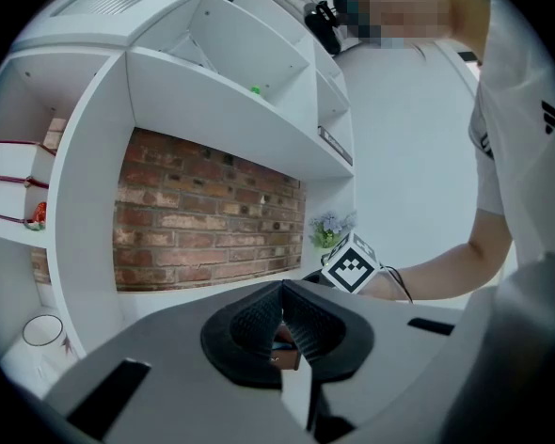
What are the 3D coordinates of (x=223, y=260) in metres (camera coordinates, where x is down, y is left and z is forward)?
(0.142, 0.198, 0.499)

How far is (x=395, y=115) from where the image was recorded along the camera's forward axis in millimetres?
553

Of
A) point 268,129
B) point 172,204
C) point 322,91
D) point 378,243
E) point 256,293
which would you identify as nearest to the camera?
point 256,293

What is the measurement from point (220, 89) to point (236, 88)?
0.027 metres

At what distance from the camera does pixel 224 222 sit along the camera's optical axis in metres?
0.493

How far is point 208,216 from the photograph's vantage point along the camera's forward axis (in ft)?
1.492

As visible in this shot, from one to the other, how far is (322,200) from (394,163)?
482 mm

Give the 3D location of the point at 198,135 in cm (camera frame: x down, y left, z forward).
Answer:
(-22.6, 21.0, 31.2)

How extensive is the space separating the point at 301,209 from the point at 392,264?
1.879ft

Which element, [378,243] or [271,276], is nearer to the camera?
[271,276]

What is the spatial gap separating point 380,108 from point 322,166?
28.41 inches

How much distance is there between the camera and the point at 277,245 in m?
0.667

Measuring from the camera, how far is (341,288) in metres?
0.196

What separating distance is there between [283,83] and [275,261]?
75.5 cm

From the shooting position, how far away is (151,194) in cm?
33.3

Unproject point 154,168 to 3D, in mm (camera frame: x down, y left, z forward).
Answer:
(-152, 366, 328)

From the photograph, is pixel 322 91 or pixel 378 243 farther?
pixel 378 243

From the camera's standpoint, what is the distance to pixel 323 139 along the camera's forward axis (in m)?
0.344

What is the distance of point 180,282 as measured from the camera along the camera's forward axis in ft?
1.308

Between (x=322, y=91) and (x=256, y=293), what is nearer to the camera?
(x=256, y=293)

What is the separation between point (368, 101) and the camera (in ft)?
2.160

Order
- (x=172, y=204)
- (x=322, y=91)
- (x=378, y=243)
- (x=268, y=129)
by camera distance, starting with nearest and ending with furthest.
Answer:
(x=268, y=129) → (x=172, y=204) → (x=322, y=91) → (x=378, y=243)

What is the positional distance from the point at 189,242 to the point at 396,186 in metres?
0.954
